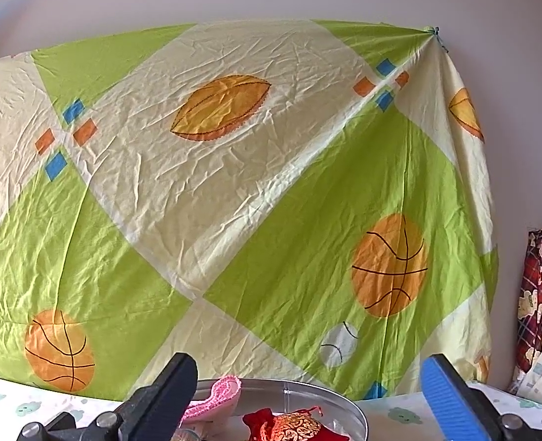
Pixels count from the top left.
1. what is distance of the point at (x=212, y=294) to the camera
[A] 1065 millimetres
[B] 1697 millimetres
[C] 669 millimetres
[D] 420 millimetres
D
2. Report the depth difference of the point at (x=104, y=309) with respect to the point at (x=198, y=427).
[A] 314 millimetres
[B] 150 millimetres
B
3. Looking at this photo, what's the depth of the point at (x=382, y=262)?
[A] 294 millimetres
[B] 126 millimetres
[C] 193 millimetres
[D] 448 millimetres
D
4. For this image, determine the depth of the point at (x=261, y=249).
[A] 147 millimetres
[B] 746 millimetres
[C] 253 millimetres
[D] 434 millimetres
D
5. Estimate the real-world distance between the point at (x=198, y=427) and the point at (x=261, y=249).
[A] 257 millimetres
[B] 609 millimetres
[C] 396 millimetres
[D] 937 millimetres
A
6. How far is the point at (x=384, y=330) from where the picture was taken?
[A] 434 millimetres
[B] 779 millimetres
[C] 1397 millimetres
A
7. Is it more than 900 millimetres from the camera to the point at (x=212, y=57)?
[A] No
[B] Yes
A
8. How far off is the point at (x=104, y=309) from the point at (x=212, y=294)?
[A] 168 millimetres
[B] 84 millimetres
A
